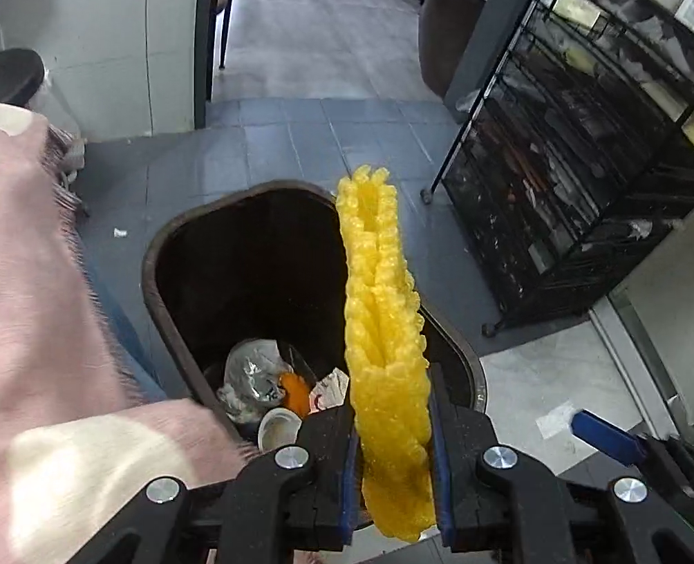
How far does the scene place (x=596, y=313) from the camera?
107.9 centimetres

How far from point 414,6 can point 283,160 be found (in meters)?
2.414

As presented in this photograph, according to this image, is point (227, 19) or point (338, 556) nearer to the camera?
point (338, 556)

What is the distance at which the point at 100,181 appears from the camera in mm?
1047

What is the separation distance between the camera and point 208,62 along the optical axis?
111.2 cm

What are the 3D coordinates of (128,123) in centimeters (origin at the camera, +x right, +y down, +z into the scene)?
(-68.5, -47.3, 111.6)

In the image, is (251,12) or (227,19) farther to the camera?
(251,12)

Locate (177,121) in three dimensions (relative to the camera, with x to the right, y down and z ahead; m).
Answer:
(-0.536, -0.488, 1.180)

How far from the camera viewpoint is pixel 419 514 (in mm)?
96

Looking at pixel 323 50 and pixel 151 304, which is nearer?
pixel 151 304

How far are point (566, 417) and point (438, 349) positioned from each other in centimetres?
76.1

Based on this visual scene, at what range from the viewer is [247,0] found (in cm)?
229.5

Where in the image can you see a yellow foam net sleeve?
(380,331)

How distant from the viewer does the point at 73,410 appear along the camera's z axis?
12.6 centimetres

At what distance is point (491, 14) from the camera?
1188 millimetres

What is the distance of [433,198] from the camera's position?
125.4cm

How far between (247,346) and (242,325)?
39 mm

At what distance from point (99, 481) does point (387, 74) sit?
2.174m

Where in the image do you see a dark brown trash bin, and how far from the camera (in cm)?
(169,249), 35.6 cm
